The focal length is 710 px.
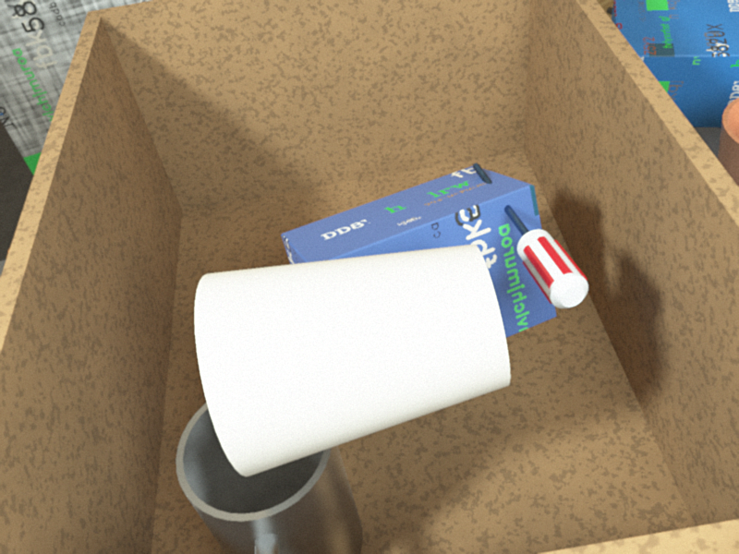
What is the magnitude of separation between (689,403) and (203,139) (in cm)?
37.4

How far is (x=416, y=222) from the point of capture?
13.59 inches

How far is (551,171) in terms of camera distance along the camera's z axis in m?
0.503

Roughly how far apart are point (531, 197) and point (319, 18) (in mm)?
212

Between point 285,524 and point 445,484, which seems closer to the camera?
point 285,524

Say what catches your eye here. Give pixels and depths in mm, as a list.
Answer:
- cup [344,348]: 249 mm
- screwdriver [546,261]: 300 mm

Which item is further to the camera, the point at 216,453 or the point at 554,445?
the point at 554,445

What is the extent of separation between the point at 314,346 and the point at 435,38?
0.318 metres

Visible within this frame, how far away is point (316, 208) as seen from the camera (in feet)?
1.831

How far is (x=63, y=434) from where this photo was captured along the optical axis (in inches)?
12.04

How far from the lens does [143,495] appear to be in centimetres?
38.5

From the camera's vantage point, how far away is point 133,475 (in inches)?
14.80

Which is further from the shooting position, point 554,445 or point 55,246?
point 554,445

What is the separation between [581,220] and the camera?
45.4 centimetres

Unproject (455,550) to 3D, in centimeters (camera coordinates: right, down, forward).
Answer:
(4.4, 14.0, 36.3)

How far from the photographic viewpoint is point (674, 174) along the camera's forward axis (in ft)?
1.018

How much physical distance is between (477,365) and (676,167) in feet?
0.436

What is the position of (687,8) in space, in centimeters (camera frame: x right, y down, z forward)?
(25.7, -21.7, 57.5)
